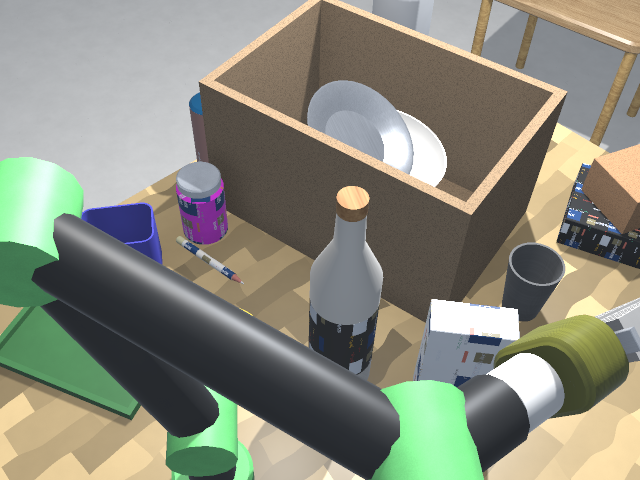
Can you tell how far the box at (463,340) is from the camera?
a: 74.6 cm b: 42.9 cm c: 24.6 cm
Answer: a
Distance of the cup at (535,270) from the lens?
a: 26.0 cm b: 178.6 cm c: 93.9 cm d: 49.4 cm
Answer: c
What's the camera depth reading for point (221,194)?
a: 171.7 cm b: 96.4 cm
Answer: b
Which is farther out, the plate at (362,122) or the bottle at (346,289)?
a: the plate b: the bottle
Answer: a
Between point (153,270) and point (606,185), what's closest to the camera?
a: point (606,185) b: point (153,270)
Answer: b
